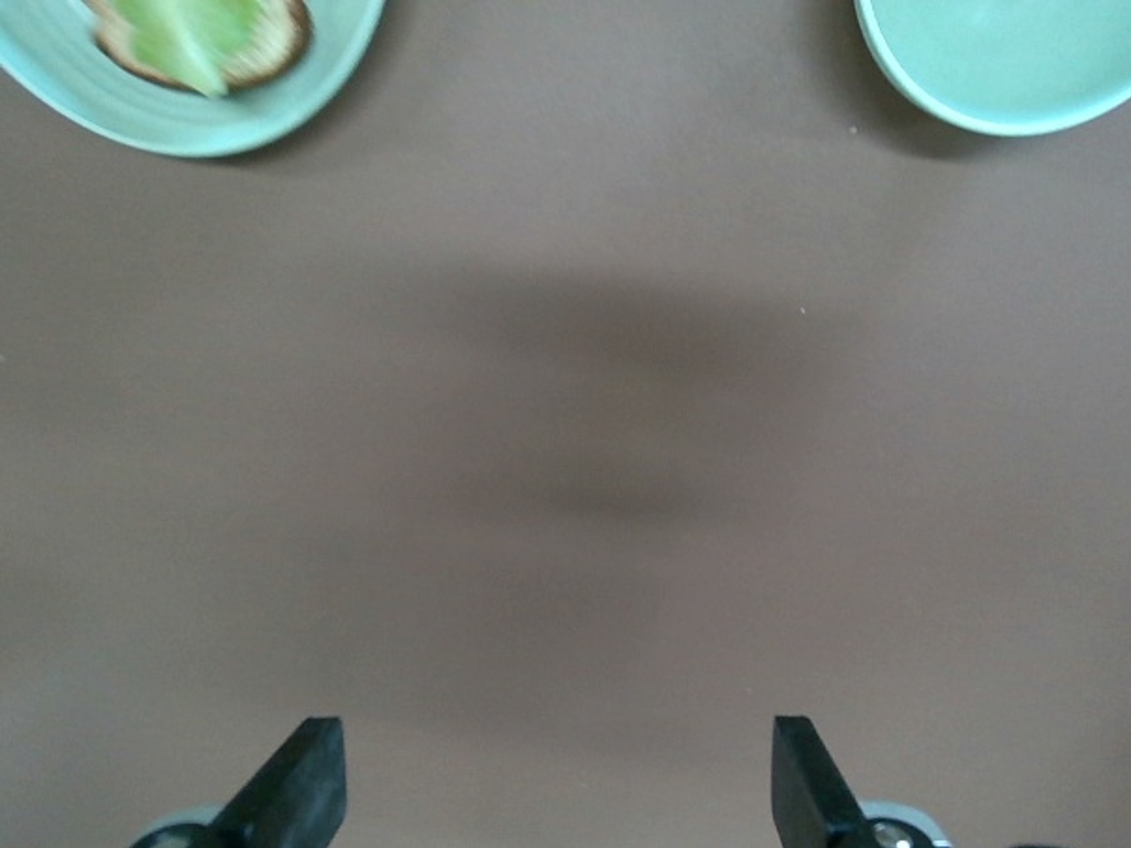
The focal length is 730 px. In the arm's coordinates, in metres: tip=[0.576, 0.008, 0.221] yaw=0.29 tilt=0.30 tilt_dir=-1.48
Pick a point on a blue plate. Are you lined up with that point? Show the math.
Blue plate: pixel (47, 51)
Going straight down, the gripper lands at: (610, 416)
Error right in the image: about -0.244 m
Error up in the image: about 0.170 m
Image right, in the arm's axes = (cos(yaw), sin(yaw)) = (cos(0.29), sin(0.29)) = (0.958, 0.286)
Image up, in the arm's axes = (-sin(yaw), cos(yaw)) = (-0.286, 0.958)
Move = error right * image right + error up * image up = -0.244 * (0.958, 0.286) + 0.170 * (-0.286, 0.958) = (-0.282, 0.093) m
New position = tip + move = (0.576, 0.008) + (-0.282, 0.093) = (0.294, 0.101) m
Length of the move = sqrt((-0.282)^2 + 0.093^2) = 0.297 m
Lined up (within 0.02 m)? 0.297 >= 0.02, so no
